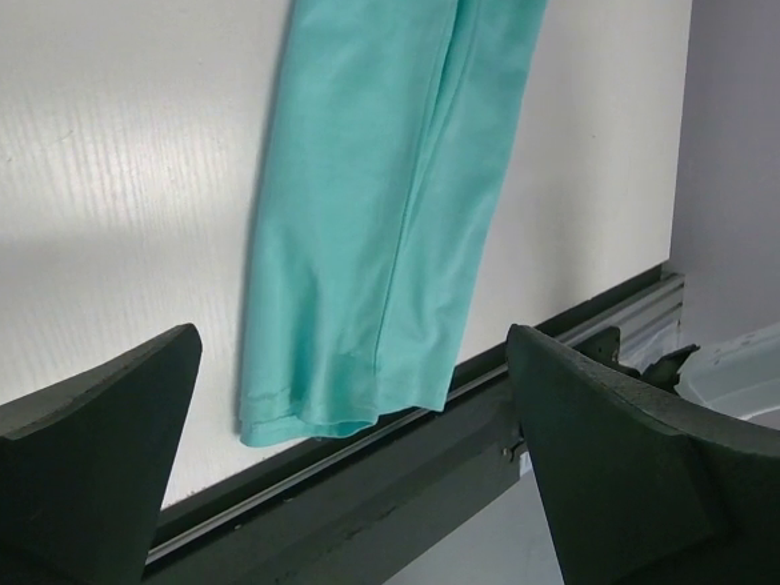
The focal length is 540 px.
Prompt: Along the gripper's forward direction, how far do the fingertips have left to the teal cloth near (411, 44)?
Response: 27.4cm

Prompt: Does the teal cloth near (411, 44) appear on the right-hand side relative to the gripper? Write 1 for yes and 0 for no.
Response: 1

